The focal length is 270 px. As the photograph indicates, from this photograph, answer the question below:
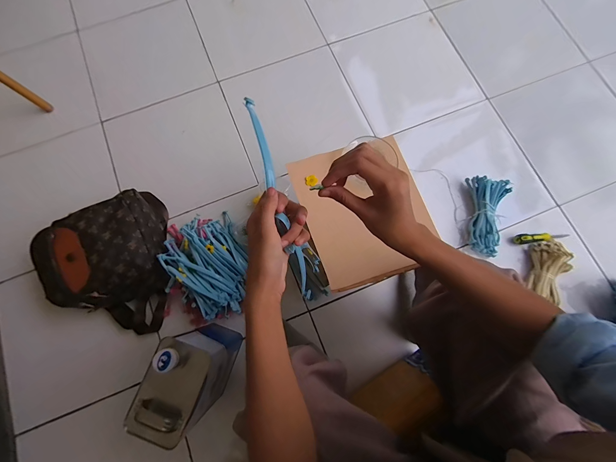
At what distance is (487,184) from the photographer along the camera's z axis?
0.749m

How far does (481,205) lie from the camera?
0.745 meters

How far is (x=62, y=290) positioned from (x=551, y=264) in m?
1.196

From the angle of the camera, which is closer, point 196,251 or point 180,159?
point 196,251

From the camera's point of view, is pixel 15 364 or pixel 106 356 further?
pixel 106 356

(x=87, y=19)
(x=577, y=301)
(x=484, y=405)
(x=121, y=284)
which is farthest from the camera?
(x=87, y=19)

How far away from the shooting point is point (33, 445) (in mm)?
685

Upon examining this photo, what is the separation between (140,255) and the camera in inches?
25.72

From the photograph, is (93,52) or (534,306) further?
(93,52)

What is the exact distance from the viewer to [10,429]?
664 mm

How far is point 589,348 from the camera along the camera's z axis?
0.247m

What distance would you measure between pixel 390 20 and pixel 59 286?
54.09 inches

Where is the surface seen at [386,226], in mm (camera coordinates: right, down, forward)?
(81, -5, 280)

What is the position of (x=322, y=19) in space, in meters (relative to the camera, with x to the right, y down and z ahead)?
(0.063, -0.912, 1.181)

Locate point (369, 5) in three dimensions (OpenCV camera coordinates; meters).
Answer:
(0.241, -0.883, 1.070)

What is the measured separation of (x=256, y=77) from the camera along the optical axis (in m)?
0.881

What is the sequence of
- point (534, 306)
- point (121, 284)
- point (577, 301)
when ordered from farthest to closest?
point (577, 301), point (121, 284), point (534, 306)

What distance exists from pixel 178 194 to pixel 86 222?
0.236 meters

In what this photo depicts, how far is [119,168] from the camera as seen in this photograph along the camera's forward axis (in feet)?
2.697

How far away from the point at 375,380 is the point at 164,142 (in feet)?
2.925

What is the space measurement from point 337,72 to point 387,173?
775mm

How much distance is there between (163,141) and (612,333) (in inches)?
39.84

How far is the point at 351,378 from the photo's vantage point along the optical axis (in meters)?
0.689
